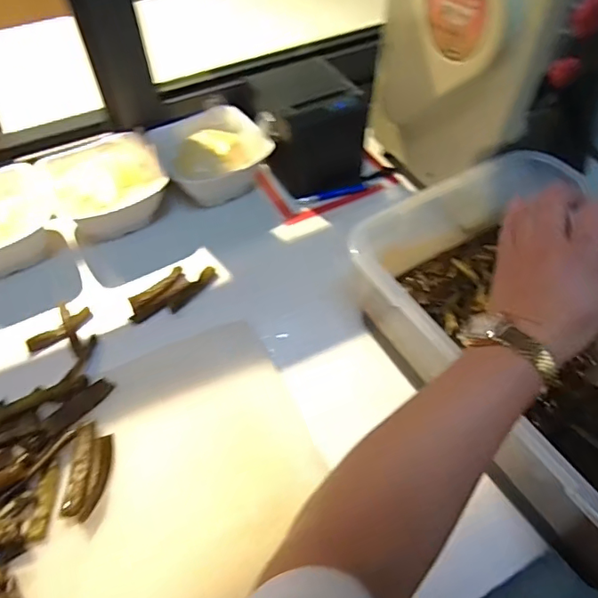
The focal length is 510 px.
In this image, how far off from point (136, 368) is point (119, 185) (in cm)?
27.2

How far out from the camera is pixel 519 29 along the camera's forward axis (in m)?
0.486

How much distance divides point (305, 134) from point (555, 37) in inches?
12.66

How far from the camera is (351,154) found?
0.747m

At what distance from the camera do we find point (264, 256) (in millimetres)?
686

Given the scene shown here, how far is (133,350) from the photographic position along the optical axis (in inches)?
22.97

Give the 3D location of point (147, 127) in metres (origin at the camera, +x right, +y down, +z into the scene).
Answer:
(-0.217, -0.245, 0.726)

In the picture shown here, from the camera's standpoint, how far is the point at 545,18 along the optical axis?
18.55 inches

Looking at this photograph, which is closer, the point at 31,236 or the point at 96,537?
the point at 96,537

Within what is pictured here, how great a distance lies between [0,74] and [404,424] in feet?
2.888

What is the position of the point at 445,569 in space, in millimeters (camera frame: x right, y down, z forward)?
(126, 232, 436)

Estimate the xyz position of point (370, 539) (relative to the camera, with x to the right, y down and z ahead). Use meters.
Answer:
(0.038, 0.128, 0.270)

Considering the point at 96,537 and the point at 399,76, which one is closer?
the point at 96,537

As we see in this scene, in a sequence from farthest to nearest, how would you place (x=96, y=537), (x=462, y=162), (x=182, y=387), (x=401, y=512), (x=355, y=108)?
(x=355, y=108), (x=462, y=162), (x=182, y=387), (x=96, y=537), (x=401, y=512)

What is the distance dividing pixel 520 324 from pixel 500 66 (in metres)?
0.304

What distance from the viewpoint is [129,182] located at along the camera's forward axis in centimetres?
70.0

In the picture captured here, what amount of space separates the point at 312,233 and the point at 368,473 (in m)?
0.460

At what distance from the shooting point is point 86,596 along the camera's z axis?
1.400ft

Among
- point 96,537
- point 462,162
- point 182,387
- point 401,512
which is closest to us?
point 401,512

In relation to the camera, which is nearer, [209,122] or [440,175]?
[440,175]

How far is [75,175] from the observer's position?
69.5 centimetres

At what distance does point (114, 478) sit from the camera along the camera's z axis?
48.3 cm

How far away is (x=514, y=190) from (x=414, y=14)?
0.242 meters
